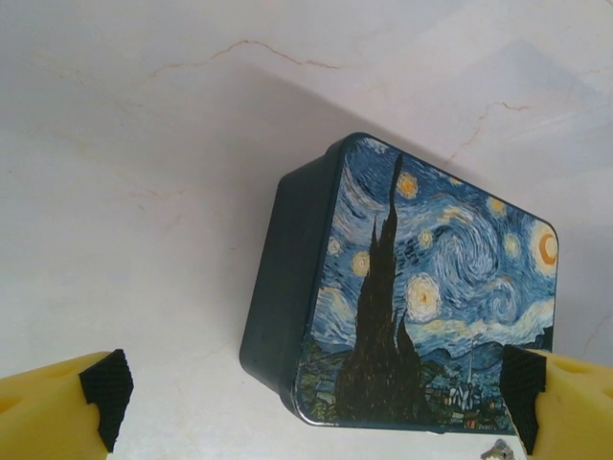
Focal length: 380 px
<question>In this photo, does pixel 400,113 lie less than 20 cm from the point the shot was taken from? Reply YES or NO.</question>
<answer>NO</answer>
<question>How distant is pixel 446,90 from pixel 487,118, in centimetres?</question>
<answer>approx. 5.3 cm</answer>
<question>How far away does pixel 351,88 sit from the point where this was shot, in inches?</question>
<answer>approx. 10.5 in</answer>
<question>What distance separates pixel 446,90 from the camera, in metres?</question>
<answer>approx. 0.314 m</answer>
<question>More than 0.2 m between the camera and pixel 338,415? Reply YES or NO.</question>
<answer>NO</answer>
